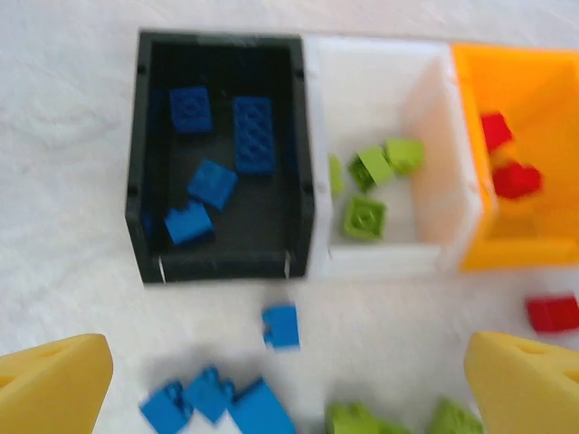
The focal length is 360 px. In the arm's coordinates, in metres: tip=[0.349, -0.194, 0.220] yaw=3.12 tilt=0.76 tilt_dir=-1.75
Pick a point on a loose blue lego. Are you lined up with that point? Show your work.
Loose blue lego: at (281, 325)
Spot straight below the gripper: (248, 335)
Error right in the picture ≈ 0.023 m
Error up in the picture ≈ 0.006 m
Picture right, in the arm's axes = (cos(yaw), sin(yaw)) = (cos(3.12), sin(3.12)) = (-1.000, 0.022)
Picture up, in the arm's axes = (-sin(yaw), cos(yaw)) = (-0.022, -1.000)
Move = error right × picture right + error up × picture up = 0.023 × (-1.000, 0.022) + 0.006 × (-0.022, -1.000) = (-0.023, -0.005) m
Target = tip + move = (0.349, -0.194) + (-0.023, -0.005) = (0.326, -0.199) m
Distance to move = √((-0.023)² + (-0.005)²) = 0.024 m
Lined up (within 0.02 m)? 0.024 ≥ 0.02, so no
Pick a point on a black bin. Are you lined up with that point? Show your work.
Black bin: at (222, 264)
Spot straight below the gripper: (248, 335)
Error right in the picture ≈ -0.022 m
Error up in the picture ≈ 0.050 m
Picture right, in the arm's axes = (cos(yaw), sin(yaw)) = (cos(3.12), sin(3.12)) = (-1.000, 0.022)
Picture up, in the arm's axes = (-sin(yaw), cos(yaw)) = (-0.022, -1.000)
Move = error right × picture right + error up × picture up = -0.022 × (-1.000, 0.022) + 0.050 × (-0.022, -1.000) = (0.021, -0.050) m
Target = tip + move = (0.349, -0.194) + (0.021, -0.050) = (0.370, -0.244) m
Distance to move = √(0.021² + (-0.050)²) = 0.054 m
Lined up (within 0.02 m)? 0.054 ≥ 0.02, so no
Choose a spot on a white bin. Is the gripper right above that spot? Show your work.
White bin: at (380, 259)
Spot straight below the gripper: (248, 335)
Error right in the picture ≈ 0.096 m
Error up in the picture ≈ 0.054 m
Picture right, in the arm's axes = (cos(yaw), sin(yaw)) = (cos(3.12), sin(3.12)) = (-1.000, 0.022)
Picture up, in the arm's axes = (-sin(yaw), cos(yaw)) = (-0.022, -1.000)
Move = error right × picture right + error up × picture up = 0.096 × (-1.000, 0.022) + 0.054 × (-0.022, -1.000) = (-0.097, -0.052) m
Target = tip + move = (0.349, -0.194) + (-0.097, -0.052) = (0.252, -0.246) m
Distance to move = √((-0.097)² + (-0.052)²) = 0.110 m
Lined up (within 0.02 m)? 0.110 ≥ 0.02, so no
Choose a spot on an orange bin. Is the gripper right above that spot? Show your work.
Orange bin: at (520, 254)
Spot straight below the gripper: (248, 335)
Error right in the picture ≈ 0.215 m
Error up in the picture ≈ 0.060 m
Picture right, in the arm's axes = (cos(yaw), sin(yaw)) = (cos(3.12), sin(3.12)) = (-1.000, 0.022)
Picture up, in the arm's axes = (-sin(yaw), cos(yaw)) = (-0.022, -1.000)
Move = error right × picture right + error up × picture up = 0.215 × (-1.000, 0.022) + 0.060 × (-0.022, -1.000) = (-0.216, -0.055) m
Target = tip + move = (0.349, -0.194) + (-0.216, -0.055) = (0.133, -0.249) m
Distance to move = √((-0.216)² + (-0.055)²) = 0.223 m
Lined up (within 0.02 m)? 0.223 ≥ 0.02, so no
